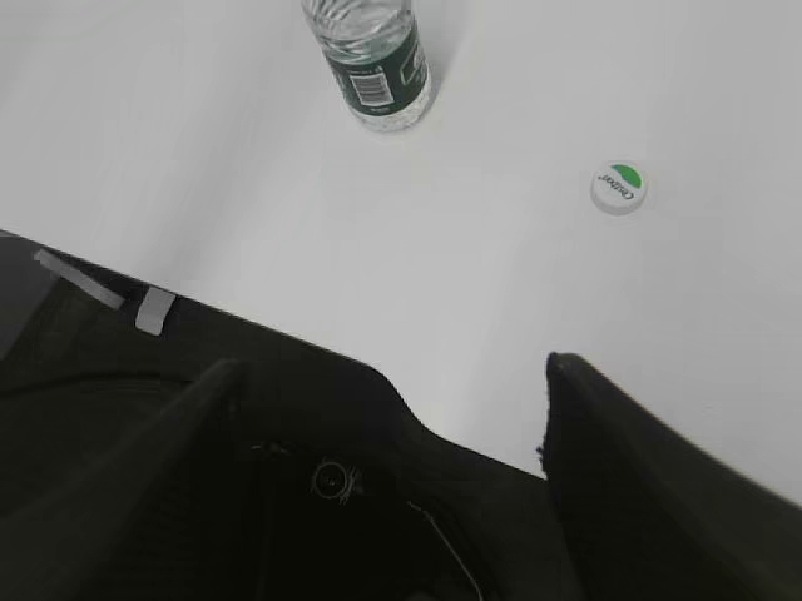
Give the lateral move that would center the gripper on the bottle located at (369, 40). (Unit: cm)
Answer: 1.0 cm left or so.
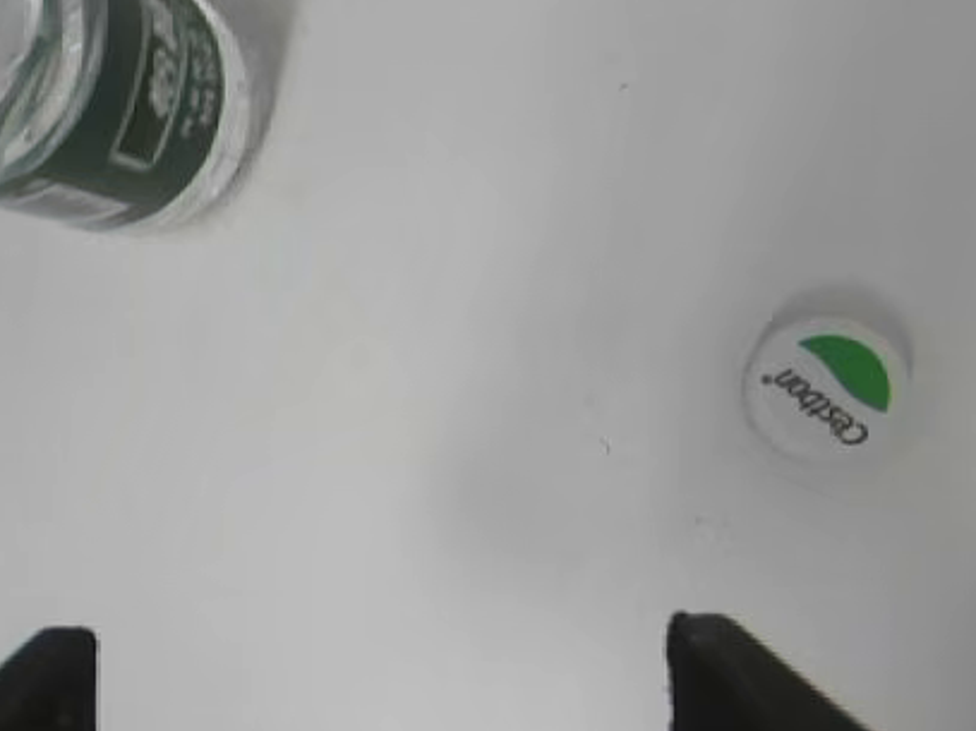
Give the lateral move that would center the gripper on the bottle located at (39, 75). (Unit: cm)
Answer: 5.2 cm left or so.
